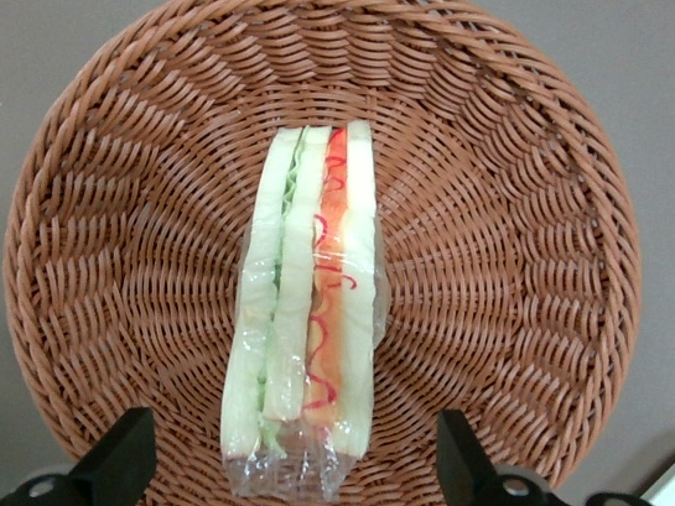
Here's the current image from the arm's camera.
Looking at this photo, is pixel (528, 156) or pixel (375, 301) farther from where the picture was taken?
pixel (528, 156)

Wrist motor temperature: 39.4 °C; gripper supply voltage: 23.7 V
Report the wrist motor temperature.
39.4 °C

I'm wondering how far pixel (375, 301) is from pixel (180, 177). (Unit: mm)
135 millimetres

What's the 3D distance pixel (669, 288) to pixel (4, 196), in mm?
381 millimetres

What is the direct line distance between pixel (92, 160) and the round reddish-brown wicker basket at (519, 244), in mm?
219 millimetres

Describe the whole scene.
A round, reddish-brown wicker basket sits on a plain grey surface, seen from above. Inside it lies a sandwich in clear plastic wrap, with white bread, a green layer, an orange-red layer and squiggles of red. Two black gripper fingers show at the bottom of the view.

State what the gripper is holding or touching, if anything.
The gripper doesn't appear to be holding anything; its two black fingers are apart with nothing gripped between them.

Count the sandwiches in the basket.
There is one sandwich in the basket.

